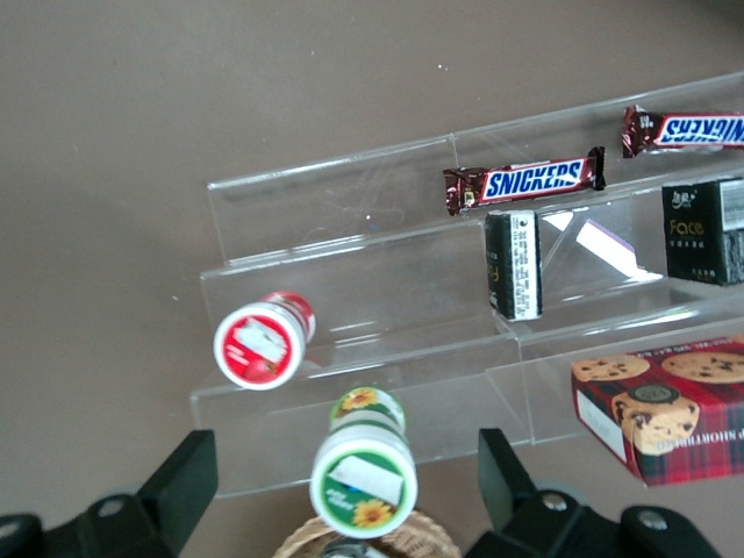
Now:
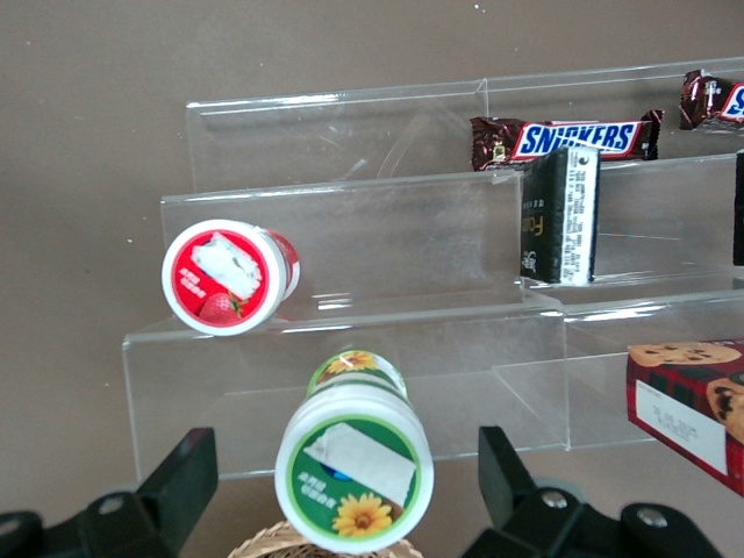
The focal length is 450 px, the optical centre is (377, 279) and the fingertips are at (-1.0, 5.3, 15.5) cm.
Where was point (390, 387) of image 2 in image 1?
[384, 422]
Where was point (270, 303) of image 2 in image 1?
[295, 363]
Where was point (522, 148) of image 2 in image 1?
[487, 192]
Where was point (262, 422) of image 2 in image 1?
[299, 444]
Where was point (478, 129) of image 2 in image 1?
[450, 179]
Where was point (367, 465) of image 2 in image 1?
[371, 481]
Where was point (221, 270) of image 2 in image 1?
[257, 344]
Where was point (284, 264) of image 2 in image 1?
[301, 329]
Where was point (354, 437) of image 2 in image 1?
[360, 464]
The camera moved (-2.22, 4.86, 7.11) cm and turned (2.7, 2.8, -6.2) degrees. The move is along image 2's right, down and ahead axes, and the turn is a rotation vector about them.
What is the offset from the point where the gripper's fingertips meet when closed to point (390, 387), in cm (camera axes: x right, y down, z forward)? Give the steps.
Same point in image 1: (384, 422)
Lens distortion: small
With the camera's turn undone = (384, 422) rotated by (-2.7, -2.8, 6.2) degrees = (345, 445)
Shift in y = 445 − 387 = 58 px
Pixels from centre = 445 − 279 = 166 px
Depth = (focal length × move down − pixels from centre × move ahead) ÷ shift = (450 × 4.86 − 166 × 7.11) ÷ 58 = (2187 − 1180.26) ÷ 58 = 1006.74 ÷ 58 = 17.4 cm
Right of the camera = (x − centre x) × depth ÷ focal length = (390 − 377) × 17.4 ÷ 450 = 0.5 cm
Down from the camera = (y − centre y) × depth ÷ focal length = (387 − 279) × 17.4 ÷ 450 = 4.2 cm
Offset = (right, down, depth) − fingertips = (0.5, 4.2, 17.4) − (-1.0, 5.3, 15.5) = (1.5, -1.1, 1.9) cm
Would closing now pinch that exact spot? no
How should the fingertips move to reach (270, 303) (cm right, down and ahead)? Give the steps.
Same point in image 1: (295, 363)
Lens distortion: small
With the camera's turn undone = (295, 363) rotated by (-2.7, -2.8, 6.2) degrees = (261, 375)
Shift in y = 375 − 303 = 72 px
Pixels from centre = 375 − 279 = 96 px
Depth = (focal length × move down − pixels from centre × move ahead) ÷ shift = (450 × 4.86 − 96 × 7.11) ÷ 72 = (2187 − 682.56) ÷ 72 = 1504.44 ÷ 72 = 20.9 cm
Right of the camera = (x − centre x) × depth ÷ focal length = (270 − 377) × 20.9 ÷ 450 = -5.0 cm
Down from the camera = (y − centre y) × depth ÷ focal length = (303 − 279) × 20.9 ÷ 450 = 1.1 cm
Offset = (right, down, depth) − fingertips = (-5.0, 1.1, 20.9) − (-1.0, 5.3, 15.5) = (-4.0, -4.2, 5.4) cm
Would closing now pinch that exact spot? no
